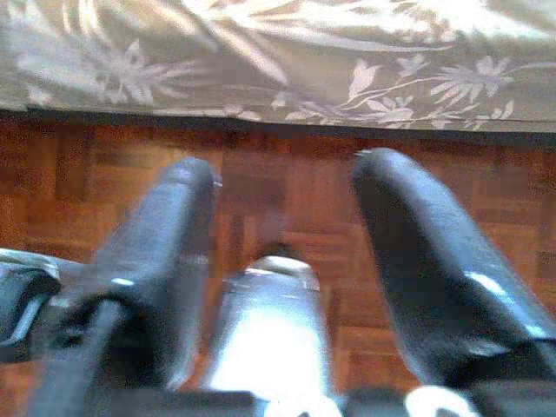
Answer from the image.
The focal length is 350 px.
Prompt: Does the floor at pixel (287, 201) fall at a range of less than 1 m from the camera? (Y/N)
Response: Y

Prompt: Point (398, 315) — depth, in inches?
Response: I'd say 3.0 in.

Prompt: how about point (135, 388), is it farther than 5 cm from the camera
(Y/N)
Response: Y

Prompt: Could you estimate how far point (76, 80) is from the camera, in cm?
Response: Estimated at 37.9 cm.

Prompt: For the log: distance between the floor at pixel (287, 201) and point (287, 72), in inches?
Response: ~14.5 in

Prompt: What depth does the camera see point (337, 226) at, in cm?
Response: 70.4 cm from the camera.

